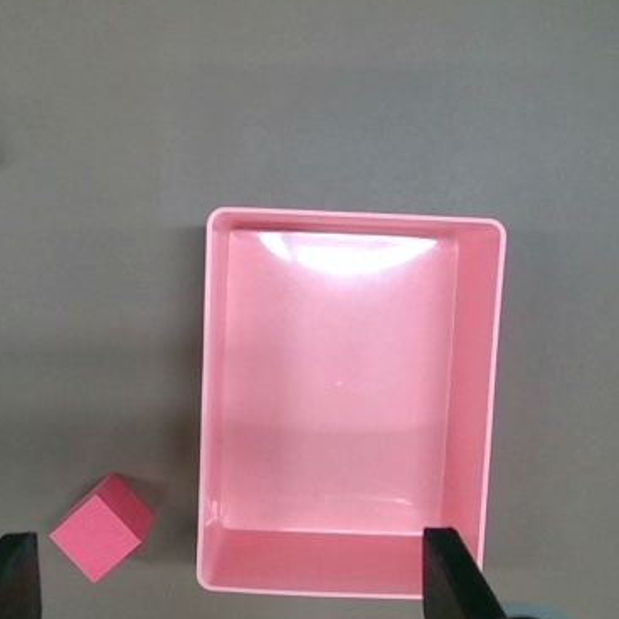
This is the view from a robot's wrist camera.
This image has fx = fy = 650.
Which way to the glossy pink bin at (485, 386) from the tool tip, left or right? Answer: right
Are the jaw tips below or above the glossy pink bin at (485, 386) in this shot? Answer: below
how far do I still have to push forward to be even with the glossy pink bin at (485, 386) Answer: 14.8 in
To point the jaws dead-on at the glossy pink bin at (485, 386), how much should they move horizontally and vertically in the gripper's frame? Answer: 7.5 in to the right; 2.1 in down
